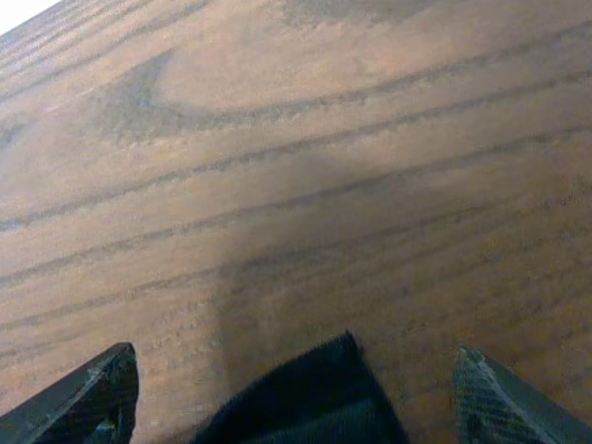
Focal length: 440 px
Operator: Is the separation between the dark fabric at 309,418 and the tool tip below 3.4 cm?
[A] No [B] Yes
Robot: B
